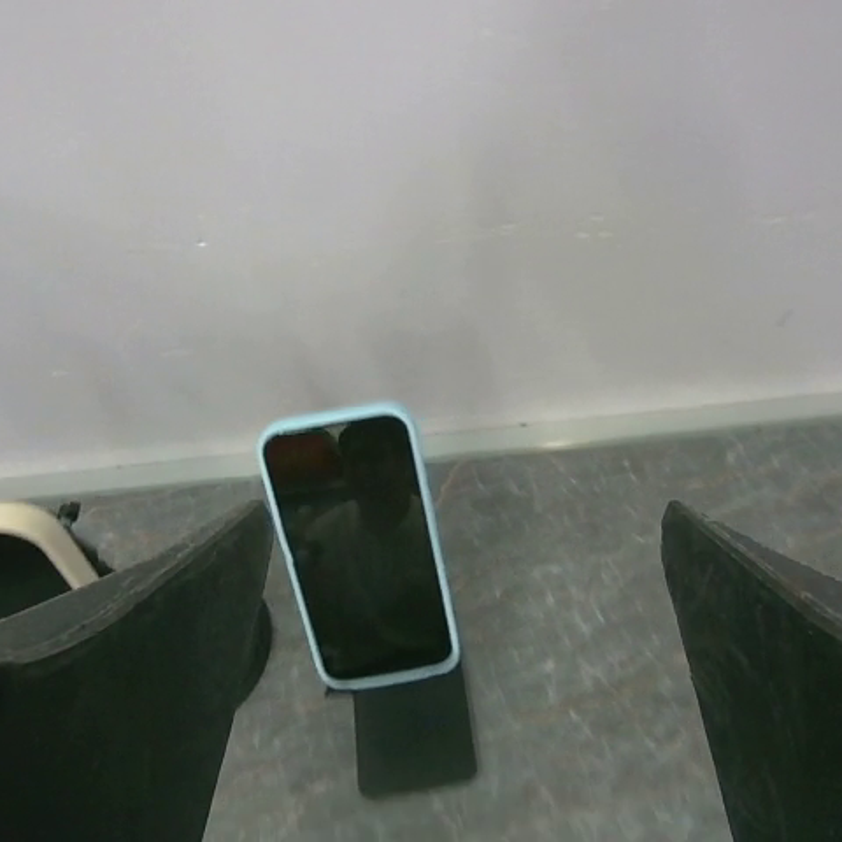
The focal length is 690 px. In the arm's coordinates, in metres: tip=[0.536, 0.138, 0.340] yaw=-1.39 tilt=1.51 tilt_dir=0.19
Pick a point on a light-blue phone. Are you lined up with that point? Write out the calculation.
Light-blue phone: at (349, 500)
Going straight down, the gripper lands at: (511, 783)
Error right in the picture ≈ -0.068 m
Error up in the picture ≈ 0.095 m
Picture right, in the arm's axes = (cos(yaw), sin(yaw)) = (cos(-1.39), sin(-1.39)) = (0.180, -0.984)
Picture up, in the arm's axes = (-sin(yaw), cos(yaw)) = (0.984, 0.180)
Move = error right × picture right + error up × picture up = -0.068 × (0.180, -0.984) + 0.095 × (0.984, 0.180) = (0.081, 0.084) m
Goal = tip + move = (0.536, 0.138) + (0.081, 0.084) = (0.617, 0.222) m
Distance to move = √(0.081² + 0.084²) = 0.117 m
Lined up (within 0.02 m)? 0.117 ≥ 0.02, so no
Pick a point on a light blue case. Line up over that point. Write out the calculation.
Light blue case: at (304, 421)
Going straight down, the gripper lands at: (511, 783)
Error right in the picture ≈ -0.083 m
Error up in the picture ≈ 0.114 m
Picture right, in the arm's axes = (cos(yaw), sin(yaw)) = (cos(-1.39), sin(-1.39)) = (0.180, -0.984)
Picture up, in the arm's axes = (-sin(yaw), cos(yaw)) = (0.984, 0.180)
Move = error right × picture right + error up × picture up = -0.083 × (0.180, -0.984) + 0.114 × (0.984, 0.180) = (0.097, 0.102) m
Goal = tip + move = (0.536, 0.138) + (0.097, 0.102) = (0.633, 0.240) m
Distance to move = √(0.097² + 0.102²) = 0.141 m
Lined up already (within 0.02 m)? 0.141 ≥ 0.02, so no
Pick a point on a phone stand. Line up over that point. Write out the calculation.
Phone stand: at (413, 727)
Going straight down, the gripper lands at: (511, 783)
Error right in the picture ≈ -0.060 m
Error up in the picture ≈ 0.030 m
Picture right, in the arm's axes = (cos(yaw), sin(yaw)) = (cos(-1.39), sin(-1.39)) = (0.180, -0.984)
Picture up, in the arm's axes = (-sin(yaw), cos(yaw)) = (0.984, 0.180)
Move = error right × picture right + error up × picture up = -0.060 × (0.180, -0.984) + 0.030 × (0.984, 0.180) = (0.019, 0.064) m
Goal = tip + move = (0.536, 0.138) + (0.019, 0.064) = (0.555, 0.202) m
Distance to move = √(0.019² + 0.064²) = 0.067 m
Lined up already (within 0.02 m)? 0.067 ≥ 0.02, so no
